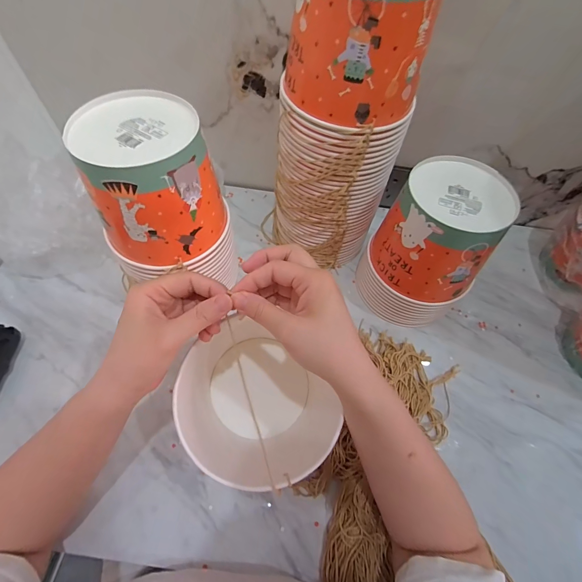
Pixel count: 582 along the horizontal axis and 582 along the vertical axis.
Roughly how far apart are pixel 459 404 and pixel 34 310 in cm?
64.8

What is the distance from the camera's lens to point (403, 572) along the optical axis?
1.003 feet

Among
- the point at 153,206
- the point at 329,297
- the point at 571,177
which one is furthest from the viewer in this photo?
the point at 571,177

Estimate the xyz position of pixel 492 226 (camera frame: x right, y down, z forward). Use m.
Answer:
(0.226, -0.072, 0.364)

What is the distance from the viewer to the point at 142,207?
33.2 cm

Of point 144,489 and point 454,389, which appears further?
point 454,389

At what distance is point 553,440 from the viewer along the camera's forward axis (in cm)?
45.0

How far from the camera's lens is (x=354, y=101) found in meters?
0.332

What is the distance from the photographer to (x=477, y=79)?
1.460ft

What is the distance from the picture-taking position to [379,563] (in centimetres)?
35.8

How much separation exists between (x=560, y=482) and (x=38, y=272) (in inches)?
32.05

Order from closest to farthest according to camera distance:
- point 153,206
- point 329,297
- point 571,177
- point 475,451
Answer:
point 329,297
point 153,206
point 475,451
point 571,177

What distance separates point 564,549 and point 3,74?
967mm

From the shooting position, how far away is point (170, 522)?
1.241 ft

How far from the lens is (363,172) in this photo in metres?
0.401

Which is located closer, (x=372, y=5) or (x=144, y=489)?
(x=372, y=5)

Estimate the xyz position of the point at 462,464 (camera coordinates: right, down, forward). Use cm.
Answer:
(23.0, 23.3, 43.5)

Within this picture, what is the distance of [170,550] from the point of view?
1.196 feet

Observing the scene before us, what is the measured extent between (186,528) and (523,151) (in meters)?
0.719

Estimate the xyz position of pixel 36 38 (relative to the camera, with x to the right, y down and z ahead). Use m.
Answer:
(-0.360, -0.358, 0.459)

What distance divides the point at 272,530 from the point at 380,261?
14.40 inches

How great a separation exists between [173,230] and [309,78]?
8.50 inches
